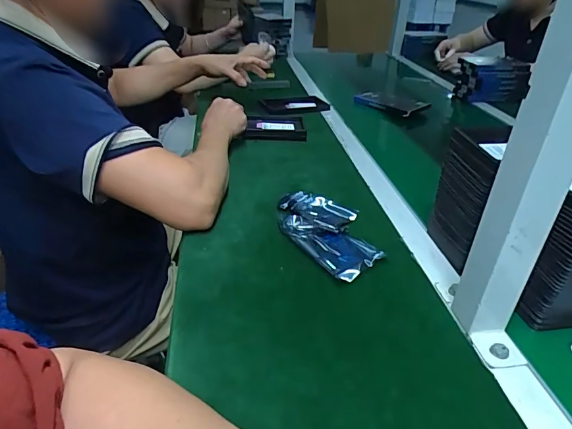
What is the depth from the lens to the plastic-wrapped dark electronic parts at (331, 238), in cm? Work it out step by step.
Edges: (287, 194), (371, 267)
Physical span parallel to the image plane ~ 14.8 cm
Span in the image = sqrt((371 - 287)**2 + (267 - 194)**2) = 111 px
Focal length ~ 410 px
Distance from the camera = focal length * physical span / span in the image = 410 * 14.8 / 111 = 54.7 cm
